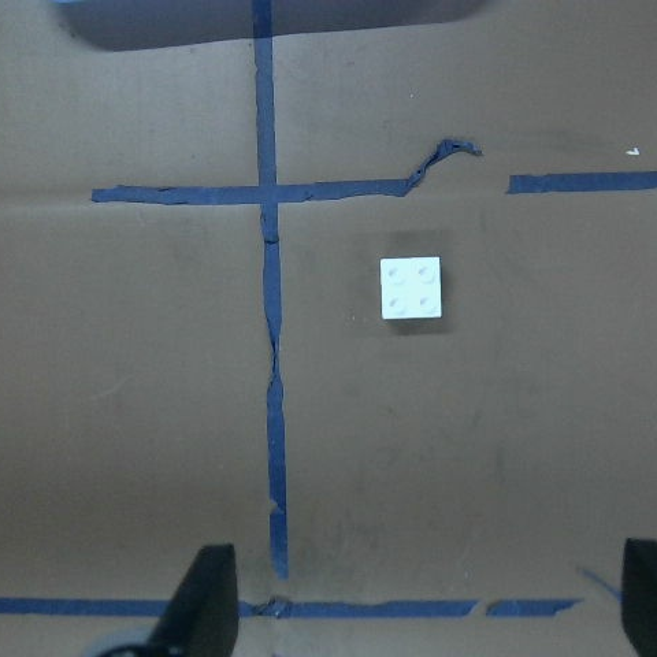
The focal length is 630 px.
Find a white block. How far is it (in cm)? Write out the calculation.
Location: (408, 279)
Opposite edges: (411, 258), (411, 318)
Span in the image = 318 − 258 = 60 px
Actual span ≈ 3.2 cm
Depth = focal length × actual span ÷ span in the image = 630 × 3.2 ÷ 60 = 33.6 cm
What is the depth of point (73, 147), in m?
0.36
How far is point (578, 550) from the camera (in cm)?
36.0
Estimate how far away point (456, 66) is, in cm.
35.2
